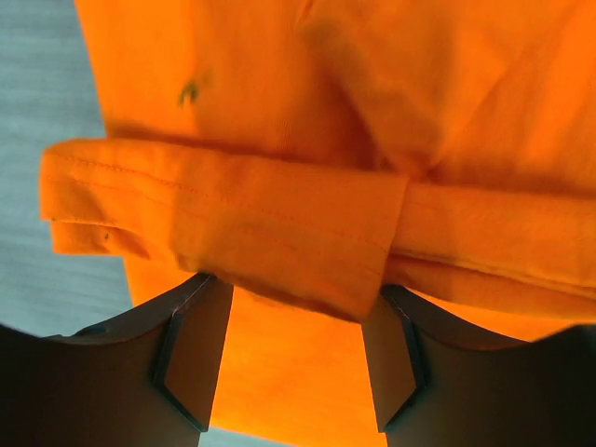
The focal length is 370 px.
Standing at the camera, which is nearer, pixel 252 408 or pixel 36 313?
pixel 252 408

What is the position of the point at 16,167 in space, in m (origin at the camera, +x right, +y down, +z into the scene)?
(-0.132, -0.026, 0.168)

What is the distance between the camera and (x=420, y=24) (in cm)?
9.8

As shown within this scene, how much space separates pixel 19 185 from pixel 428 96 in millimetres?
186

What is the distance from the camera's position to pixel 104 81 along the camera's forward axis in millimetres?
127

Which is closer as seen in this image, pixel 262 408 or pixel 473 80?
pixel 473 80

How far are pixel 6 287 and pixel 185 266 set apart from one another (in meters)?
0.164

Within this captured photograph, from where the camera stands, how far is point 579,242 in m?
0.101

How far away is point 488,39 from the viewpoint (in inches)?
3.82

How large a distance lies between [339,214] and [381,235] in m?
0.013

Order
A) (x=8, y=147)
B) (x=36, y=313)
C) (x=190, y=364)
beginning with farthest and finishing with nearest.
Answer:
1. (x=36, y=313)
2. (x=8, y=147)
3. (x=190, y=364)

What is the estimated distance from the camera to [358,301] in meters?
0.108

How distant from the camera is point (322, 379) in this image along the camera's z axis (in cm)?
16.8

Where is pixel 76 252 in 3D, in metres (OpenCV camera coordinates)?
(-0.088, 0.012, 0.144)

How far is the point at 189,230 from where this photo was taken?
0.121 m

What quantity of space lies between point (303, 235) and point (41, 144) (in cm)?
13.0

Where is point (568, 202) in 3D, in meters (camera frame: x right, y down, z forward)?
(0.077, -0.006, 0.103)

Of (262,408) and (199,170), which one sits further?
(262,408)

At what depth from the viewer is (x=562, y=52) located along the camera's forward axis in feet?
0.316

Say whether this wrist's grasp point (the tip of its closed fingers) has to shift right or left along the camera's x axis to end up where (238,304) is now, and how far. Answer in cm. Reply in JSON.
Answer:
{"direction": "left", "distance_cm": 2.4}

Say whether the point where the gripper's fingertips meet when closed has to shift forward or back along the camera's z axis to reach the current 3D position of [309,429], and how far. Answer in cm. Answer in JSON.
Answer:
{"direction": "forward", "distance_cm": 3.7}

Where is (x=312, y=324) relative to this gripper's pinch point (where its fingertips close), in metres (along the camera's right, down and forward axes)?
(0.008, 0.025, 0.005)

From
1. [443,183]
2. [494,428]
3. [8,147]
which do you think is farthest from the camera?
[8,147]

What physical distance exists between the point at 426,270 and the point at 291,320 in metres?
0.067

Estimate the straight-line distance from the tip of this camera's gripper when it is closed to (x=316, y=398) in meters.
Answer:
0.072

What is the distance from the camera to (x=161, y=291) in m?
0.165
